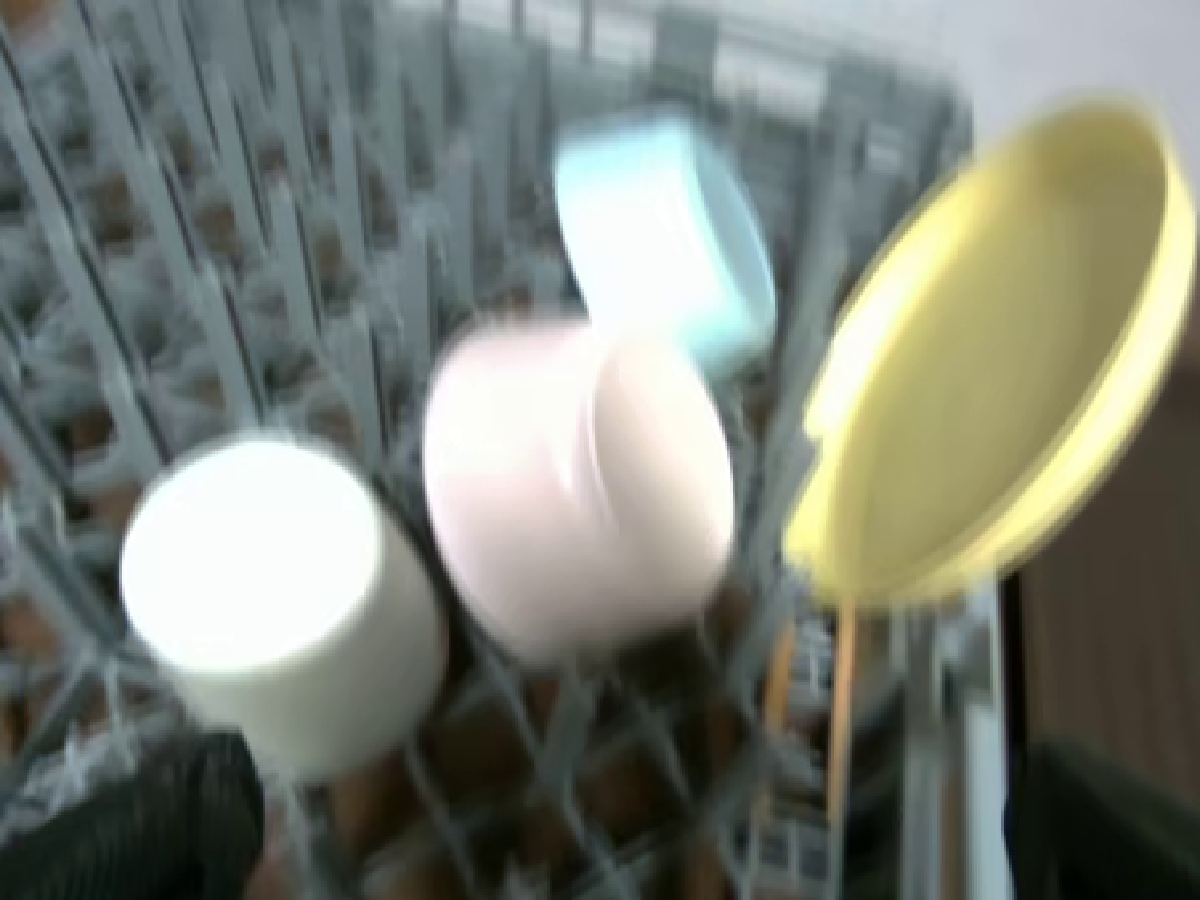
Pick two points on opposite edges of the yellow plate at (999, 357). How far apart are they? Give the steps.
Actual span ≈ 16.9 cm
Opposite edges: (832, 597), (1156, 124)
Apparent span = √((1156 - 832)² + (597 - 124)²) = 573 px
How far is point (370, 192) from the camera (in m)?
0.449
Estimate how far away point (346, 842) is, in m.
0.278
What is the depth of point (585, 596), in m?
0.247
